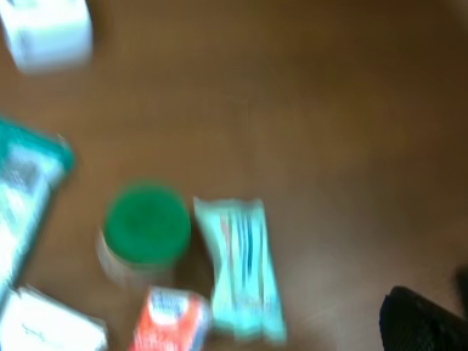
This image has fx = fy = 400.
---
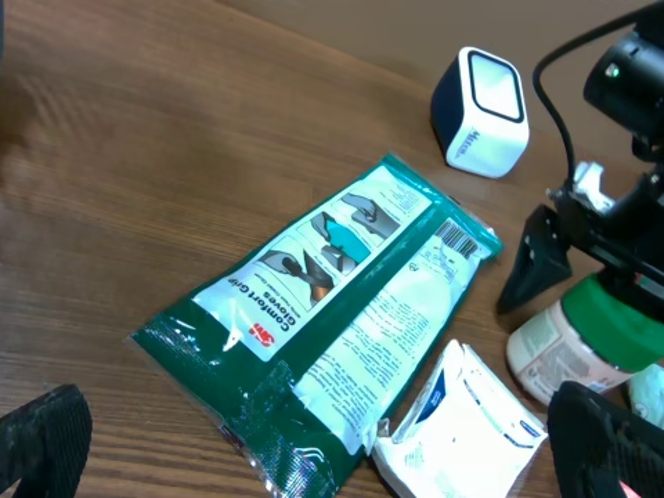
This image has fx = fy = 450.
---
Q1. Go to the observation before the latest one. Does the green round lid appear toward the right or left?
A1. left

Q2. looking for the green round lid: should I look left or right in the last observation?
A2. right

